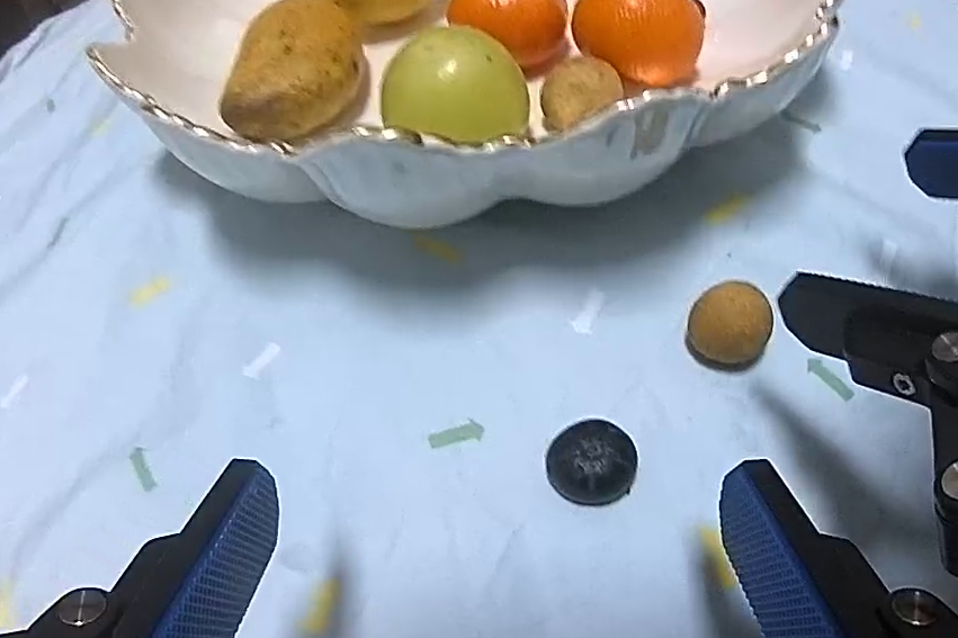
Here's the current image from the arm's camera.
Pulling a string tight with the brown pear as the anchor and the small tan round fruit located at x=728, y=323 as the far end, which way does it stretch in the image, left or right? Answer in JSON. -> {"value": "right"}
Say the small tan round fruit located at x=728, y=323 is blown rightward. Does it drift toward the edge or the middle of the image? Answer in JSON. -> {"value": "the edge"}
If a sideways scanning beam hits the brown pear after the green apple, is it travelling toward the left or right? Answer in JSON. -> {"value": "left"}
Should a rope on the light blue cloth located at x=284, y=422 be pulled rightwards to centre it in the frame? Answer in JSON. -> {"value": "yes"}
